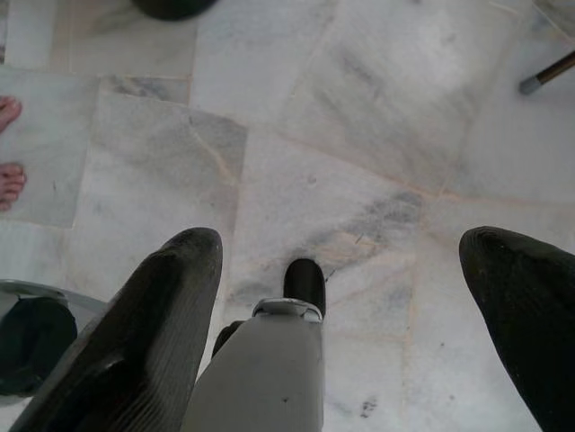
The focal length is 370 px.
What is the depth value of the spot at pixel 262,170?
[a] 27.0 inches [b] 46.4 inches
[a] 27.0 inches
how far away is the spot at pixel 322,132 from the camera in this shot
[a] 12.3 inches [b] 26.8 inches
[b] 26.8 inches
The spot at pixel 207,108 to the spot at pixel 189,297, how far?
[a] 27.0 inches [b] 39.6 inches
[a] 27.0 inches
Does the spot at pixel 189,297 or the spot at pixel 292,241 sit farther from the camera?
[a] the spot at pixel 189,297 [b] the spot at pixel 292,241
[b] the spot at pixel 292,241
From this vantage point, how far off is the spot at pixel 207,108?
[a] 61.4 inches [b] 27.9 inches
[b] 27.9 inches
